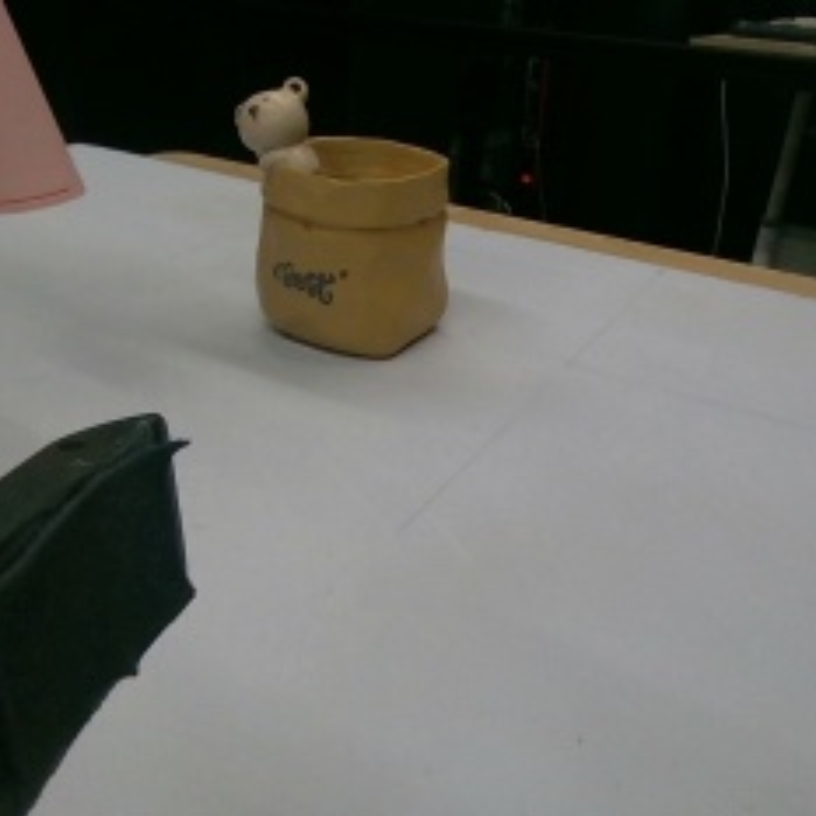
Q1. For a 0.036 m opening, is the tan pot narrow enough?
A1. No.

